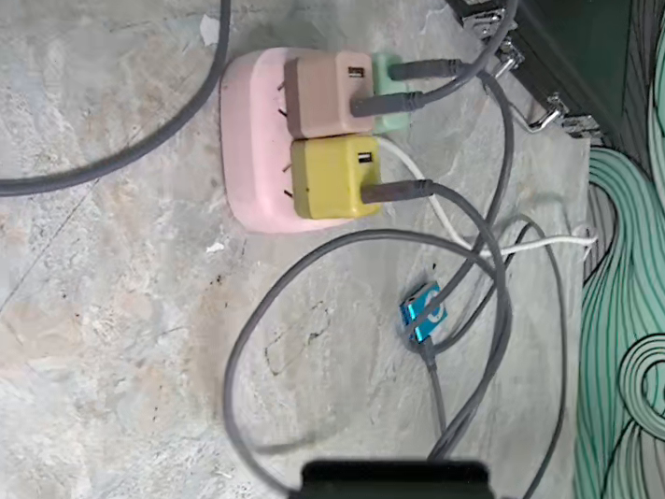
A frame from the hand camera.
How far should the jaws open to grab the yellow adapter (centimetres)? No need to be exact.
approx. 5 centimetres
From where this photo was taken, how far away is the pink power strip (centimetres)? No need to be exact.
approx. 33 centimetres
